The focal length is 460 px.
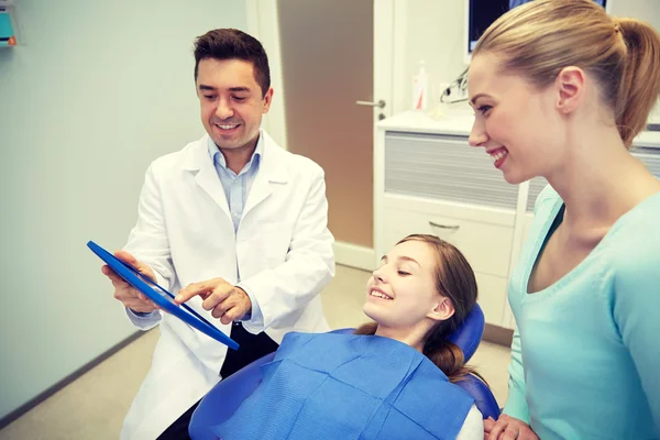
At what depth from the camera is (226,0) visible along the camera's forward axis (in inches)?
101

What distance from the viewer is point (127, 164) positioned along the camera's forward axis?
210cm

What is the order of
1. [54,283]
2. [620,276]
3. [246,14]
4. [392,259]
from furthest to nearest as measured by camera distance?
[246,14] > [54,283] > [392,259] > [620,276]

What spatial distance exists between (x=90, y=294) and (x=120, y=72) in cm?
99

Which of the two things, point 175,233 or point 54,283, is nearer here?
point 175,233

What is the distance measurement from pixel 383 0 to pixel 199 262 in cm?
175

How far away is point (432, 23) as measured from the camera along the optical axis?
2.35 meters

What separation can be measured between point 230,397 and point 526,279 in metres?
0.70

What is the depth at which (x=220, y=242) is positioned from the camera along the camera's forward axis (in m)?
1.35

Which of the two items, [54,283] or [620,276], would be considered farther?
[54,283]

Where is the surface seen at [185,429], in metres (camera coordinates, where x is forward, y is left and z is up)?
(1.14, 0.36, -0.52)

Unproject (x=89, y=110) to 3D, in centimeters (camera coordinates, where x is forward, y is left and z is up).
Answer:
(190, 100, 46)

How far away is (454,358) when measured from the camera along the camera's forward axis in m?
1.07

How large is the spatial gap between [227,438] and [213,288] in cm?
32

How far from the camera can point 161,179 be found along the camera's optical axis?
135cm

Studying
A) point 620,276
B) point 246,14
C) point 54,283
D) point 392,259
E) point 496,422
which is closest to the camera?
point 620,276

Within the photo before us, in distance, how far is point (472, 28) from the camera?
2.14 m

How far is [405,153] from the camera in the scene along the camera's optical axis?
2.12 m

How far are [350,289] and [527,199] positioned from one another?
1246 mm

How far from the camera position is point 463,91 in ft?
7.73

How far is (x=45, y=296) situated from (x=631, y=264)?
79.3 inches

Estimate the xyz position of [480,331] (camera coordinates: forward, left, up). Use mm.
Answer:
(1135, -372, -277)

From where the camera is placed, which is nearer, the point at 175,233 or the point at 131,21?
the point at 175,233
